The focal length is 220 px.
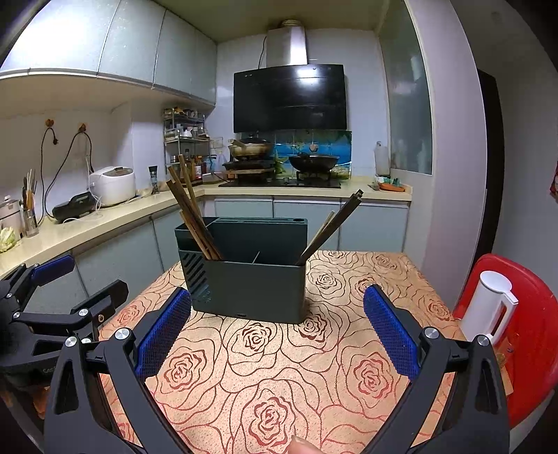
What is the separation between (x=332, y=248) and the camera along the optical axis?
1162 mm

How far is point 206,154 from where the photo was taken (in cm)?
167.1

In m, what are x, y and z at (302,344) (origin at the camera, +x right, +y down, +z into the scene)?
(0.038, 0.174, 0.292)

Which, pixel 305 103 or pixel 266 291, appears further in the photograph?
pixel 305 103

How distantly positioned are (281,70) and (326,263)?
1.45 meters

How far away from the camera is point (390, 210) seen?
1.02 metres

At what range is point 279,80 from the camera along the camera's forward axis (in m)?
1.30

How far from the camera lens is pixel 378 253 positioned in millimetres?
569

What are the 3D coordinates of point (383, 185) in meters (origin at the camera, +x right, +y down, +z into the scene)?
(0.594, -0.246, 1.086)

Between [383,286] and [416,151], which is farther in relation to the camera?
[416,151]

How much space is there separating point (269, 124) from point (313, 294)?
1.36 m

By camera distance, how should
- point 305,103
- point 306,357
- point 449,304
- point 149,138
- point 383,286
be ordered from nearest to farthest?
point 306,357, point 383,286, point 449,304, point 149,138, point 305,103

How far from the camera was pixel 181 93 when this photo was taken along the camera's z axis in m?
1.14

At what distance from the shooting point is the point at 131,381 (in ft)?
0.14

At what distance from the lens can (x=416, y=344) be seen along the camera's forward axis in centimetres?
6.1

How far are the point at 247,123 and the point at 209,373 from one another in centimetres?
158.6

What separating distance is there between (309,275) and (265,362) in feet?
0.85
